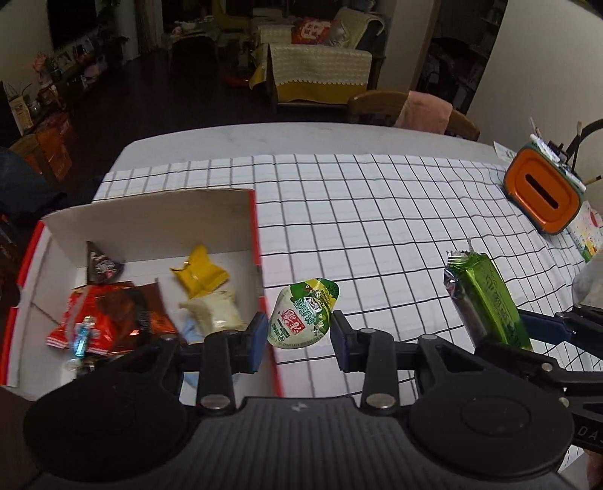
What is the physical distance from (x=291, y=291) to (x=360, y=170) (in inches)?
15.18

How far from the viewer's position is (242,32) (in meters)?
3.257

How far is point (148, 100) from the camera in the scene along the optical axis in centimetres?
206.1

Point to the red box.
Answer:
(251, 228)

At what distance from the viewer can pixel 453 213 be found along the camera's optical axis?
17.79 inches

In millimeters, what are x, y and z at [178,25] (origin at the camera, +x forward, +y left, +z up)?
(2289, 1407, 2656)

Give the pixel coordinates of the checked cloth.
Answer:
(396, 226)

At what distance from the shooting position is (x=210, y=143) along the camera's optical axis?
0.501 meters

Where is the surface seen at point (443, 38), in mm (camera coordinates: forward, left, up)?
(2481, -1873, 2742)

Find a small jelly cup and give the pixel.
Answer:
[303, 315]

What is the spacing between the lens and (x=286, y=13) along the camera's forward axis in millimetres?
3097

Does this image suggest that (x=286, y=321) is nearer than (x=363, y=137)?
Yes

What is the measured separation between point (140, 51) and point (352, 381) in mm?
4898

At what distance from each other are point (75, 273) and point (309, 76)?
1.855m

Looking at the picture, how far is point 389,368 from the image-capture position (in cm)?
7.5

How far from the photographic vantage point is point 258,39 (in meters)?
2.002

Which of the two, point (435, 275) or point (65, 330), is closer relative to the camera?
point (65, 330)

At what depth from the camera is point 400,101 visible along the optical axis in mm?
706

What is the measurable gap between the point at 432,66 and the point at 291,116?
2160 mm

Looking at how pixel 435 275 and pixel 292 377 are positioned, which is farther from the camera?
pixel 435 275
